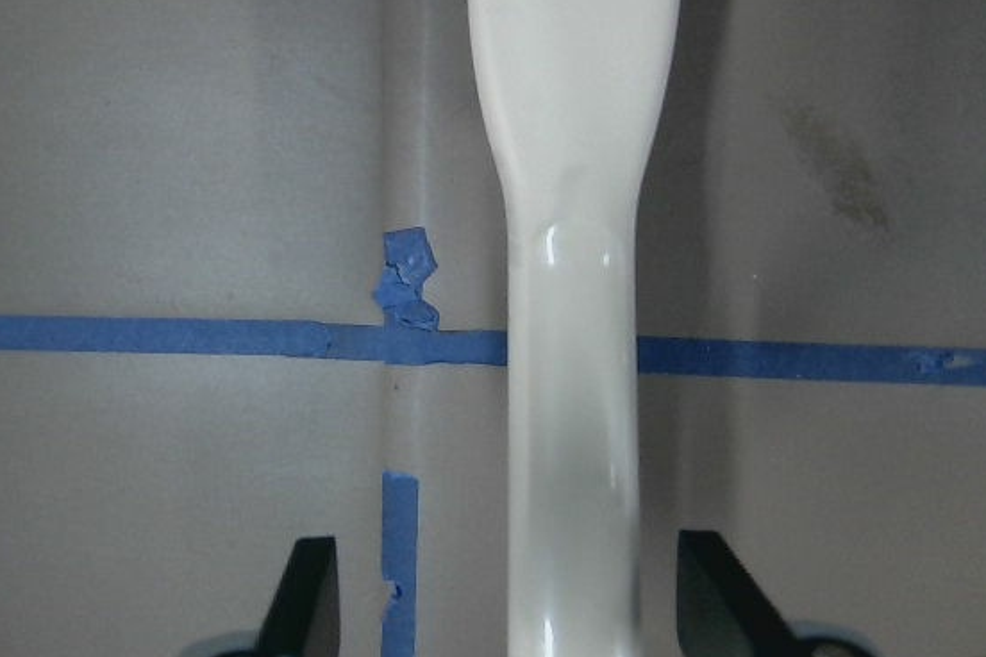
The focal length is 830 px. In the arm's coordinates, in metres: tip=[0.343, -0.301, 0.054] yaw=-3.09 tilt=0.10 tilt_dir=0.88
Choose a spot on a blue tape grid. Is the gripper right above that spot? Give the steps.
Blue tape grid: pixel (393, 345)
Spot straight below the gripper: (504, 563)
Error right in the picture ≈ -0.029 m
Error up in the picture ≈ 0.029 m
Picture right, in the arm's axes = (cos(yaw), sin(yaw)) = (cos(-3.09), sin(-3.09)) = (-0.999, -0.052)
Picture up, in the arm's axes = (-sin(yaw), cos(yaw)) = (0.052, -0.999)
Move = error right · picture right + error up · picture up = -0.029 · (-0.999, -0.052) + 0.029 · (0.052, -0.999) = (0.030, -0.027) m
Goal = tip + move = (0.343, -0.301) + (0.030, -0.027) = (0.373, -0.328) m
Length of the move = √(0.030² + (-0.027)²) = 0.040 m
Lined up (within 0.02 m)? 0.040 ≥ 0.02, so no
